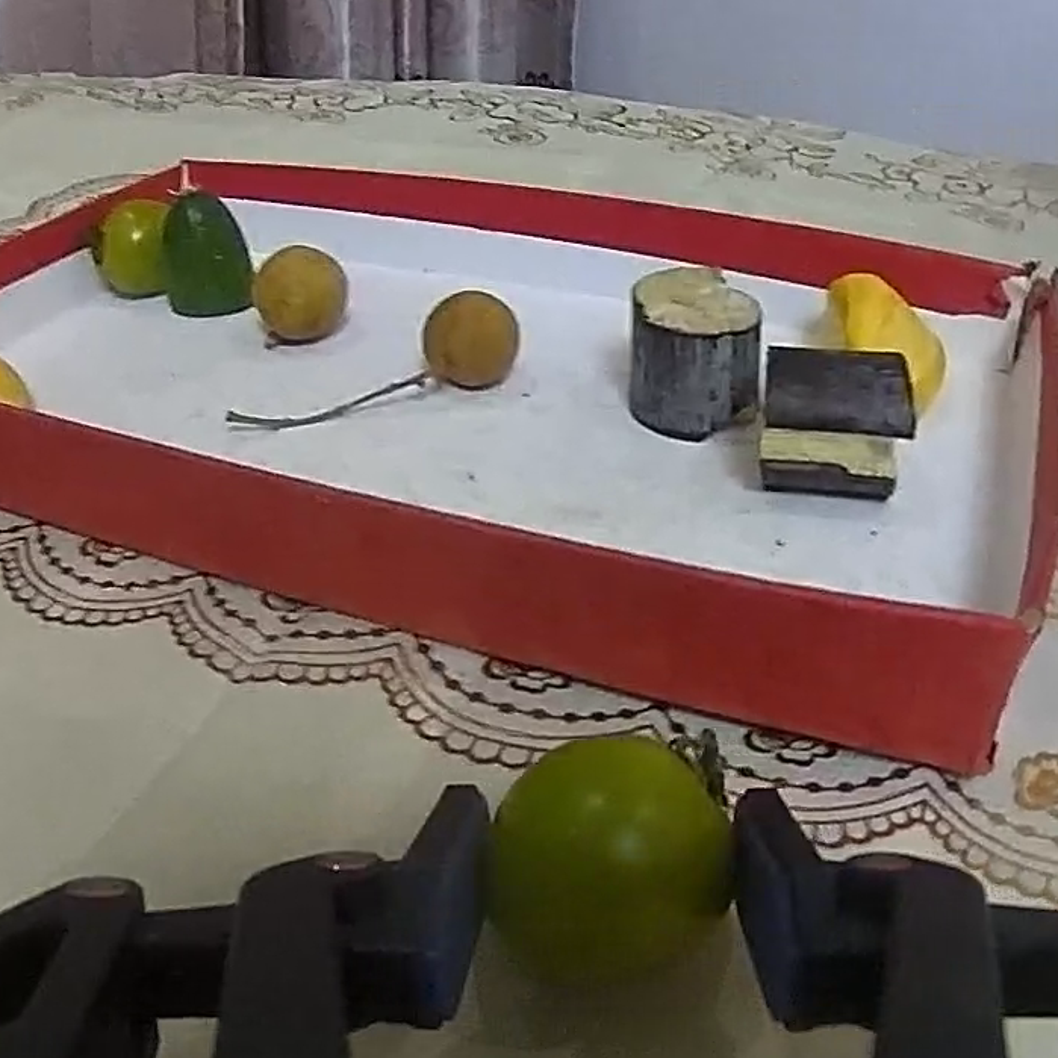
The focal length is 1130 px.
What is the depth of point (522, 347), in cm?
33.9
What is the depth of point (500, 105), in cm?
61.4
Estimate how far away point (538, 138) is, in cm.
55.2
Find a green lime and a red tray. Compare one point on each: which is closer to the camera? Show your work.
Green lime: pixel (606, 886), depth ≈ 12.5 cm
Red tray: pixel (908, 680), depth ≈ 18.9 cm
Compare the depths: 12.5 < 18.9
Closer: green lime
